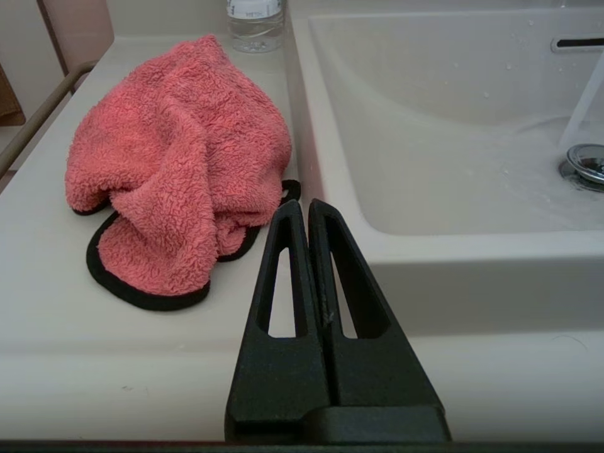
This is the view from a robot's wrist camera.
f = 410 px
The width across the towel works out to 14.3 cm.
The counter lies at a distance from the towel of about 11.9 cm.
